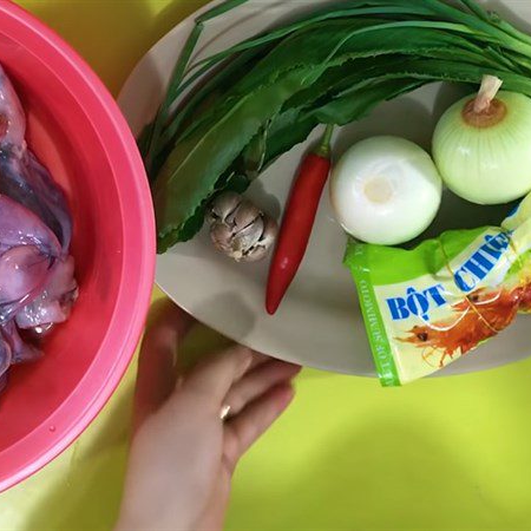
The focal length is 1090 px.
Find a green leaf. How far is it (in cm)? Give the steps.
Position in the image: (214, 152)
Edge pixels: (155, 216), (296, 70)
Size in the image = sqrt((296 - 155)^2 + (216 - 70)^2) = 203 px
Physical size: about 11.6 cm
Depth = focal length * physical size / size in the image = 1090 * 11.6 / 203 = 62.3 cm
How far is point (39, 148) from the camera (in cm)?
64.0
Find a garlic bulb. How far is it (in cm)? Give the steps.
Position in the image: (241, 228)
Edge pixels: (214, 201), (268, 254)
Size in the image = sqrt((268 - 214)^2 + (254 - 201)^2) = 76 px
Physical size: about 4.6 cm
Depth = focal length * physical size / size in the image = 1090 * 4.6 / 76 = 66.0 cm
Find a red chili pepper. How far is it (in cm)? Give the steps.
Position in the image: (299, 222)
Edge pixels: (270, 314), (329, 125)
Size in the image = sqrt((329 - 270)^2 + (314 - 125)^2) = 198 px
Physical size: about 12.3 cm
Depth = focal length * physical size / size in the image = 1090 * 12.3 / 198 = 67.7 cm
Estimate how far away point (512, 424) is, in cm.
72.9
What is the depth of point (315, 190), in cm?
67.7
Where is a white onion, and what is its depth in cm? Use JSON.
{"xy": [493, 145], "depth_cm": 63.5}
